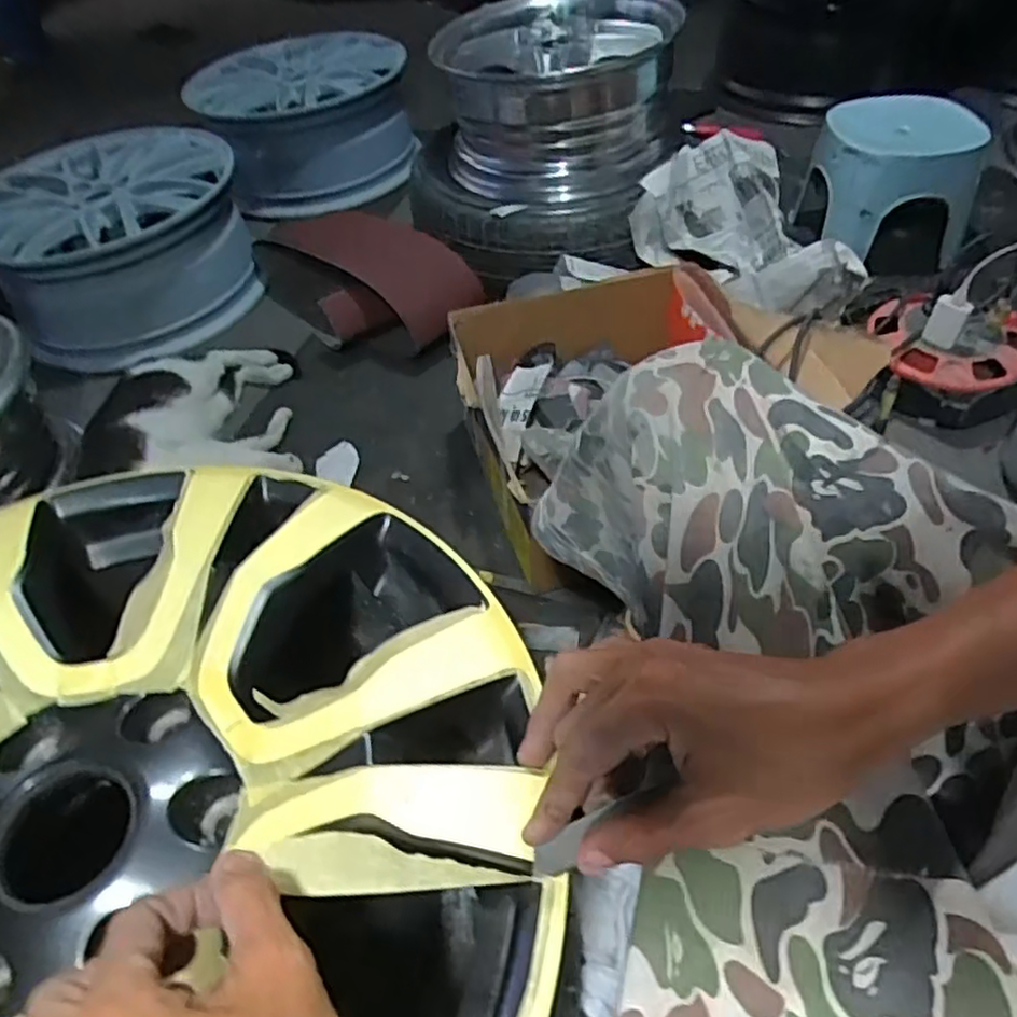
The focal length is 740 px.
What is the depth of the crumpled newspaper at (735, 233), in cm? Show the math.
Edge pixels: (640, 182), (866, 271)
Physical size ≈ 38.1 cm
Size in pixels = √((866 − 640)² + (271 − 182)²) = 243 px
Depth = focal length × physical size ÷ size in pixels = 740 × 38.1 ÷ 243 = 116.0 cm
